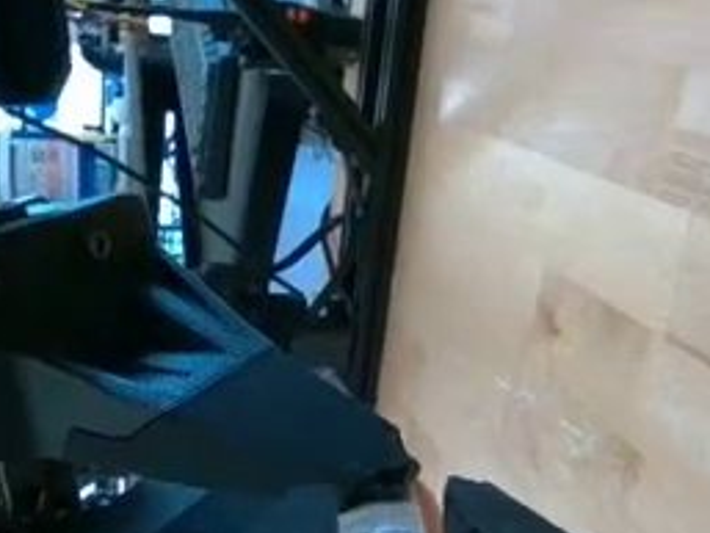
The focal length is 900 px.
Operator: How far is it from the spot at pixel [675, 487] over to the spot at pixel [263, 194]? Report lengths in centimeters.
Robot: approx. 58.3 cm
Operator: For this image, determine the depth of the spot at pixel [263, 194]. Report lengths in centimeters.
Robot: approx. 85.1 cm
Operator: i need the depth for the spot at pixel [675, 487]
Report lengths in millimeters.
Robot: approx. 325 mm
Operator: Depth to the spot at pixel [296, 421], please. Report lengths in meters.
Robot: approx. 0.122 m
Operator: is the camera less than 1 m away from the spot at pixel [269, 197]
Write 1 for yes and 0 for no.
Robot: 1
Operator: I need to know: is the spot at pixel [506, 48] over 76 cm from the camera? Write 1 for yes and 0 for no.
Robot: 0
